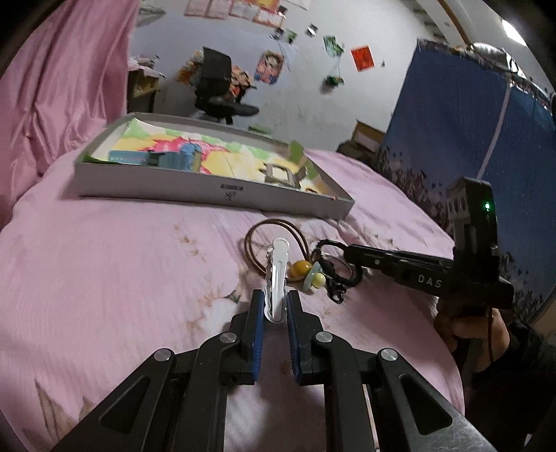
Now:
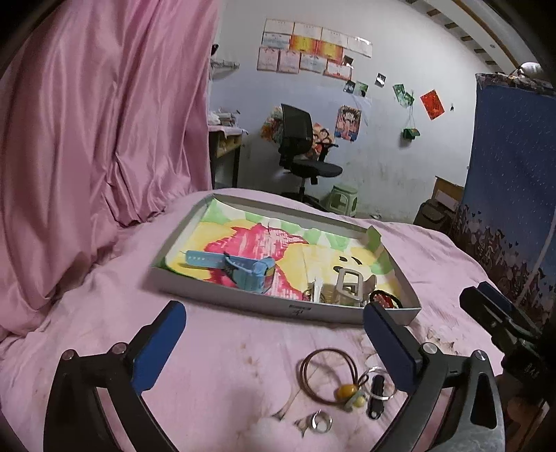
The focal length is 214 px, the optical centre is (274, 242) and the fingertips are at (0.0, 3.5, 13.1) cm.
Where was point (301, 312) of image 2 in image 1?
[233, 195]
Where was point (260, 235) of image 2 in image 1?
[182, 144]
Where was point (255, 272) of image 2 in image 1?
[182, 150]
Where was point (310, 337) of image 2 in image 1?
[247, 218]
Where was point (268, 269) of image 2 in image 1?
[197, 152]
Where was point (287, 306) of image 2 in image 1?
[219, 187]
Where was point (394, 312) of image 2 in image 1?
[328, 199]
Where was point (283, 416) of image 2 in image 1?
[238, 298]
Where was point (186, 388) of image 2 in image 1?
[115, 276]
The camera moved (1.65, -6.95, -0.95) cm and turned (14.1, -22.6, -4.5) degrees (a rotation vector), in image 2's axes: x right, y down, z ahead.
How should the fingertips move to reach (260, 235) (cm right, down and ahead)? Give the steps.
In image 1: (182, 144)
Lens distortion: too large to triangulate
Depth by eye ~ 36.6 cm
Right of the camera = (x - centre x) * depth / focal length = (260 - 274) * 36.6 / 214 = -2.4 cm
Down from the camera = (y - centre y) * depth / focal length = (235 - 242) * 36.6 / 214 = -1.2 cm
Offset = (right, down, depth) - fingertips = (-2.4, -1.2, 36.6) - (0.0, 3.5, 13.1) = (-2.4, -4.7, 23.5) cm
If I closed now, would that point be between the fingertips? no
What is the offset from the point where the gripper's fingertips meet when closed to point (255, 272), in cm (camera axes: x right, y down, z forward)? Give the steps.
In image 1: (182, 150)
Lens distortion: too large to triangulate
Depth by eye ~ 21.3 cm
Right of the camera = (x - centre x) * depth / focal length = (255 - 274) * 21.3 / 214 = -1.9 cm
Down from the camera = (y - centre y) * depth / focal length = (272 - 242) * 21.3 / 214 = 3.0 cm
Offset = (right, down, depth) - fingertips = (-1.9, 3.0, 21.3) - (0.0, 3.5, 13.1) = (-1.9, -0.5, 8.2) cm
If I closed now, would that point be between the fingertips? no
